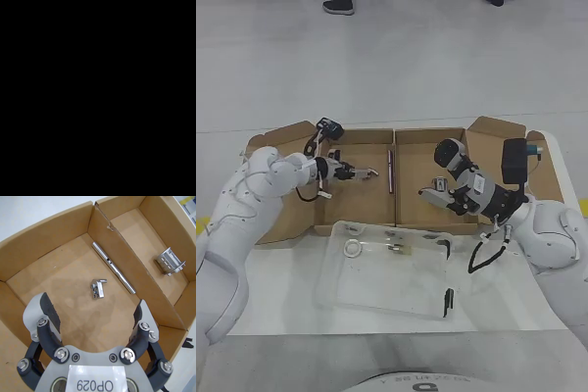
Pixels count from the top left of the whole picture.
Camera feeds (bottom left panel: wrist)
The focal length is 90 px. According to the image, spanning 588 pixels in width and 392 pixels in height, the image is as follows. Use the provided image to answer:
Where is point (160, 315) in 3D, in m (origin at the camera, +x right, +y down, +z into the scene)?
(0.148, 0.050, 0.209)

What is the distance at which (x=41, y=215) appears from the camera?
0.19 metres

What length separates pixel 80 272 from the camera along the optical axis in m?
0.19

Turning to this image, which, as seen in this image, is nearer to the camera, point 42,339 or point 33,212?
point 42,339

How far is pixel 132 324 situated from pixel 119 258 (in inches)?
6.12

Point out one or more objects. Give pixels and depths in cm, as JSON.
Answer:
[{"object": "slotted metal cylinder", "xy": [169, 262], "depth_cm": 22.9}, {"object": "small metal bracket", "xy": [98, 288], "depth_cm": 17.4}, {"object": "long shiny rod", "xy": [113, 266], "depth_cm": 20.6}]

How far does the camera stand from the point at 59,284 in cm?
17.7

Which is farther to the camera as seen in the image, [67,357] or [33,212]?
[33,212]

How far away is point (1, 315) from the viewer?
0.10 meters

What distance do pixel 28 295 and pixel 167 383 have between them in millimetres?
416

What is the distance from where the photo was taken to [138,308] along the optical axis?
106 millimetres

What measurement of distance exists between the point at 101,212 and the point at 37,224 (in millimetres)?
110

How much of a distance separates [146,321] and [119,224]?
26.6 cm

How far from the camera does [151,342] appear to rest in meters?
0.08

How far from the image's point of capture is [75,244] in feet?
0.65

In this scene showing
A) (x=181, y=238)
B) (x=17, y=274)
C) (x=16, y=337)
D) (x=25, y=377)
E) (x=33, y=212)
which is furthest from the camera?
(x=181, y=238)

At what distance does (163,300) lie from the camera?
0.18 m

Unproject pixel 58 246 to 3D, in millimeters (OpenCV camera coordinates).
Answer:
(-84, -99, 183)
